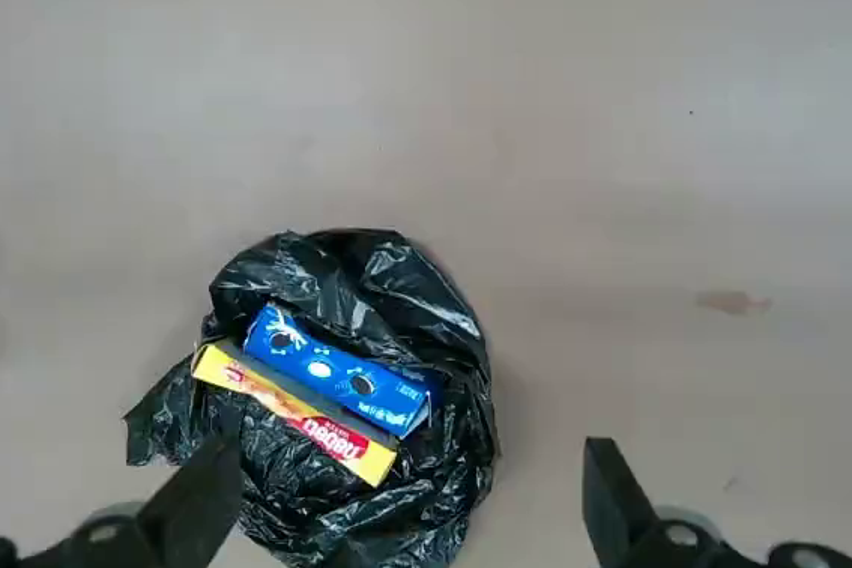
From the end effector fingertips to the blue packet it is 40.6 centimetres.
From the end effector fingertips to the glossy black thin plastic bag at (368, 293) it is 38.5 centimetres.
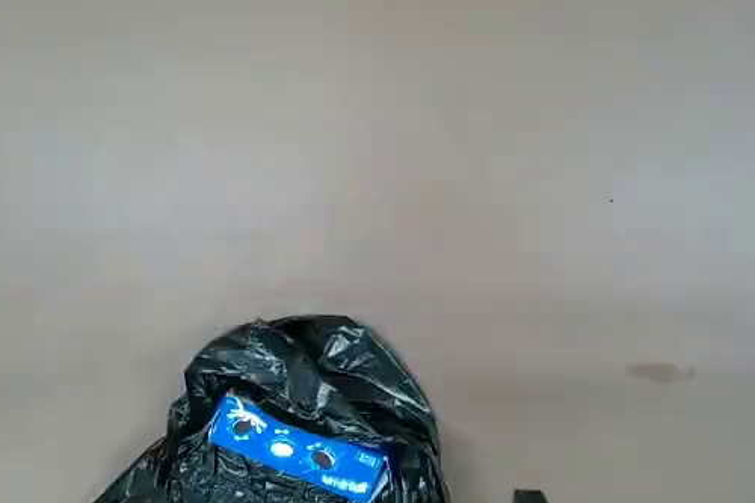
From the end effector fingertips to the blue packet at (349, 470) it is 44.6 centimetres.
